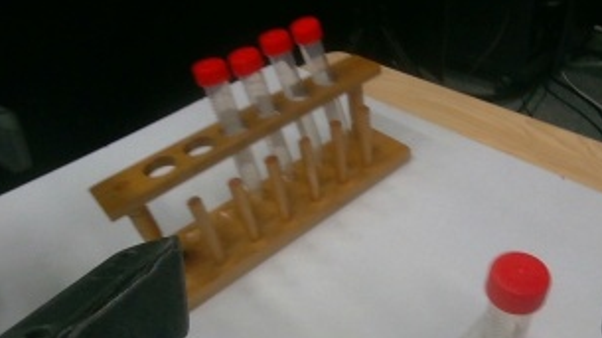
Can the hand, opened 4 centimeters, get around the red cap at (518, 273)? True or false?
True

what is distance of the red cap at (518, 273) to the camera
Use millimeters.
148 millimeters

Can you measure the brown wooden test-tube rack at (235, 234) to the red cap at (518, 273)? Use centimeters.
23.6 centimeters

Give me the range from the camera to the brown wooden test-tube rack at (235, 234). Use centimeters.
33.3 centimeters

